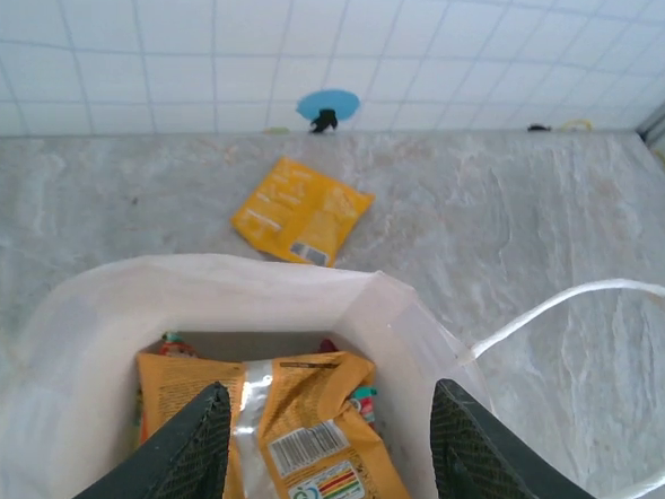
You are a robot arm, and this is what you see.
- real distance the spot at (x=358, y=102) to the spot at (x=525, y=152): 29 centimetres
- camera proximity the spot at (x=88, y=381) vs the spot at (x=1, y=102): the spot at (x=88, y=381)
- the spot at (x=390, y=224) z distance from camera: 57 centimetres
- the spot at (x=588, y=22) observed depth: 59 centimetres
